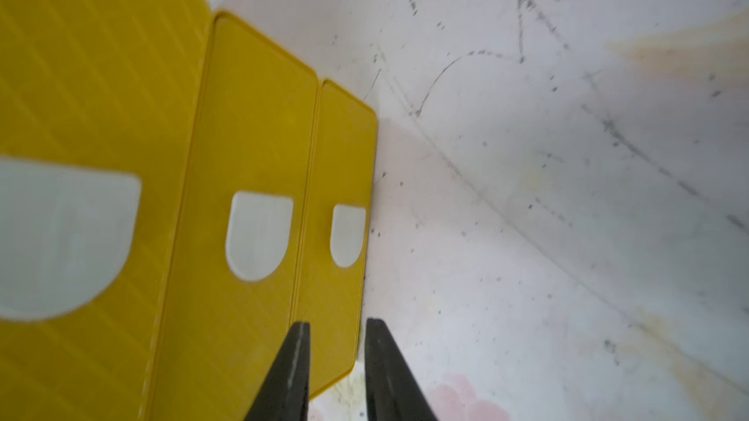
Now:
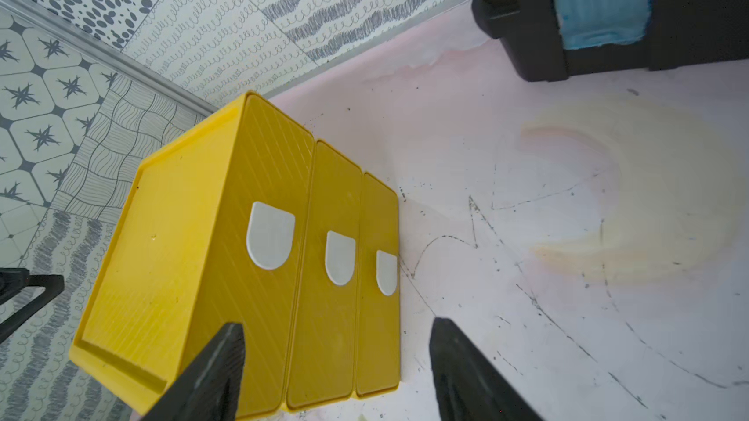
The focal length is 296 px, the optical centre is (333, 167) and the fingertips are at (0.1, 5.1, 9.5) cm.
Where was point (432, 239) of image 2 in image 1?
[452, 60]
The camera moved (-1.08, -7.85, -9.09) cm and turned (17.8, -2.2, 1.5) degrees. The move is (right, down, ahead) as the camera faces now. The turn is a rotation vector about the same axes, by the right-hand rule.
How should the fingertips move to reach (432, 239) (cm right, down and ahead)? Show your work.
Same point in image 1: (452, 60)
Lens distortion: small, but non-square pixels can throw off triangulation
Depth ≈ 31.7 cm
Right of the camera ≈ 10.6 cm
Down from the camera ≈ 7.2 cm
From the fingertips = (right, down, depth) - fingertips = (10.6, 7.2, 31.7) - (0.1, 5.1, 9.5) = (10.5, 2.1, 22.2) cm
Would the fingertips close on that exact spot? no
